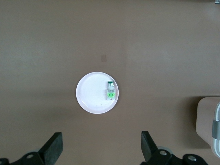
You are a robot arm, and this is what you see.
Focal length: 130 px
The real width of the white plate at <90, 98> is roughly 7.4 in.
